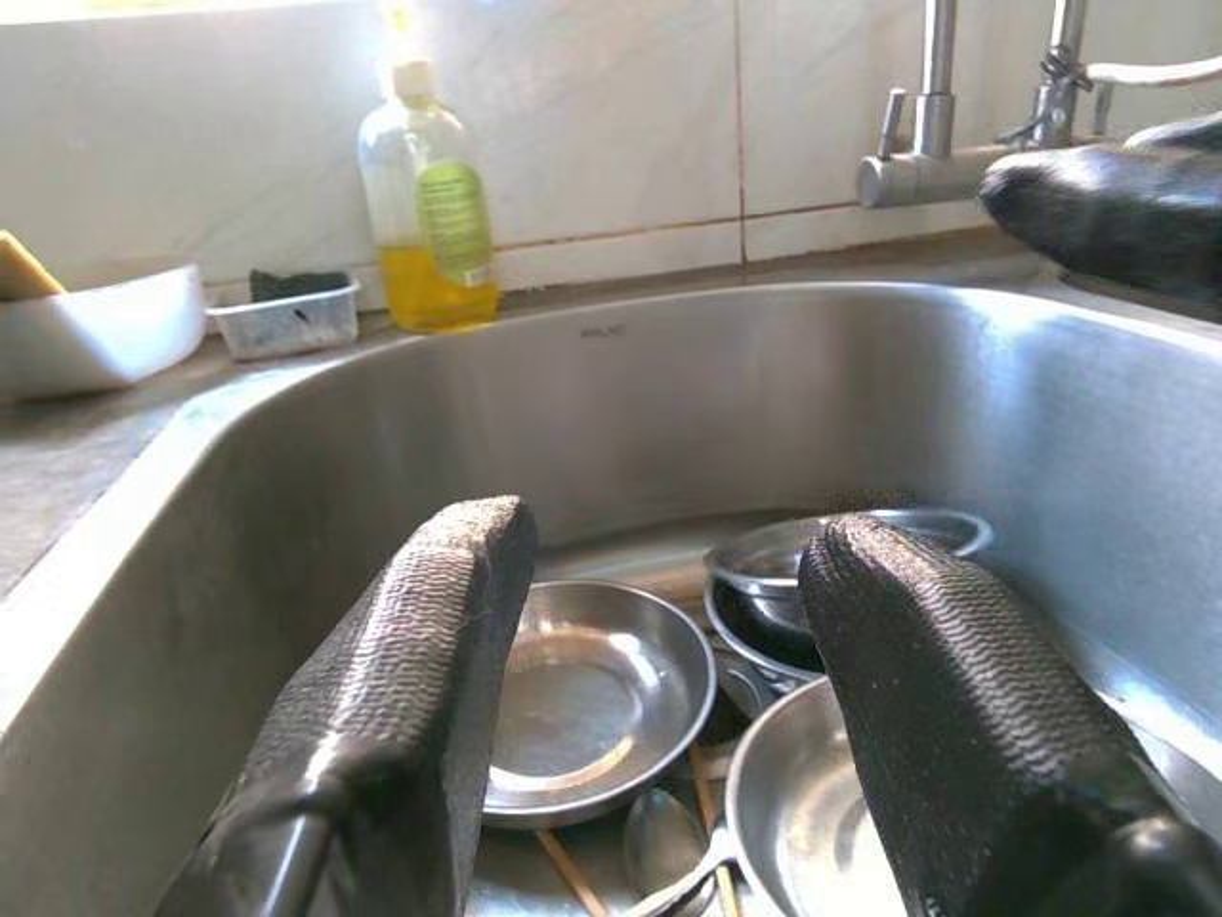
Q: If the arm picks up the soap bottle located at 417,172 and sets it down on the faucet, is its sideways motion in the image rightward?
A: yes
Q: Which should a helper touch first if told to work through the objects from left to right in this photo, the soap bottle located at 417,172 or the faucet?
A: the soap bottle
